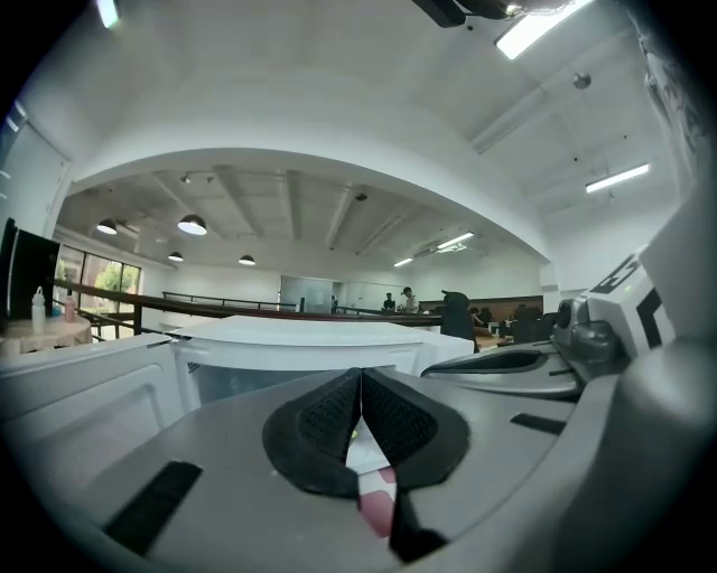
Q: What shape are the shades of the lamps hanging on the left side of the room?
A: They are shaped like domes, rounded on top and open at the bottom.
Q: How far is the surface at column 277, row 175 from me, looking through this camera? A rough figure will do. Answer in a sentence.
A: Relative to the camera, the surface at column 277, row 175 sits at a depth of 283cm.
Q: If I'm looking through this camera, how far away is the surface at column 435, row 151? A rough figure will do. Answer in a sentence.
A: Measured from the camera, the surface at column 435, row 151 is 161cm away.
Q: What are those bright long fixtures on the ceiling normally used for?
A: Lighting up the room
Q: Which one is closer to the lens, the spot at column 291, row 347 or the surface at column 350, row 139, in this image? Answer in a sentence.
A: Of the two, the spot at column 291, row 347 and the surface at column 350, row 139, the one nearest the camera is the spot at column 291, row 347.
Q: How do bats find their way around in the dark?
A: Many bats make high-pitched calls and listen for the echoes that bounce back.
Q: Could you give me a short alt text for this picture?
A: A fisheye view past a gripper's dark textured fingers into a large white room with people in the background.
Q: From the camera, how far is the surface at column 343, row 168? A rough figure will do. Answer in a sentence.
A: From the lens, the surface at column 343, row 168 is about 127cm away.
